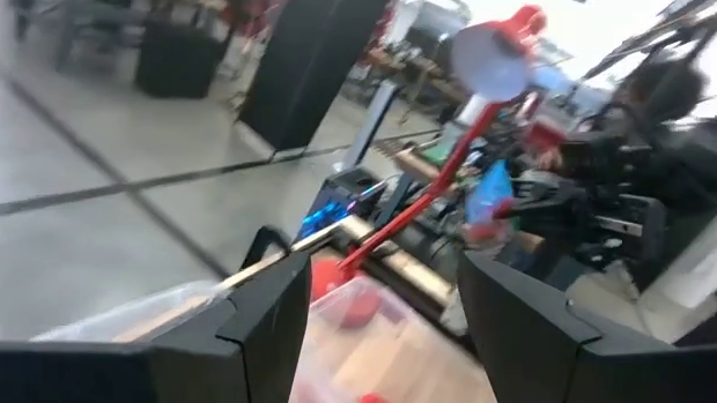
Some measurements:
How far is the surface at [118, 259] from where the picture was taken? Use a full sentence.
The surface at [118, 259] lies at roughly 5.5 ft from the camera.
distance from camera to the surface at [161, 36]? Use a full sentence.
The camera's distance to the surface at [161, 36] comes out to 9.6 ft.
Tell me the distance from the camera to the surface at [93, 109]. Use a full sentence.
The picture puts the surface at [93, 109] at a depth of 8.6 ft.
What's farther from the viewpoint: the surface at [228, 172] or the surface at [688, 293]? Use a full sentence.
In terms of distance to the camera, between the surface at [228, 172] and the surface at [688, 293] the larger belongs to the surface at [688, 293].
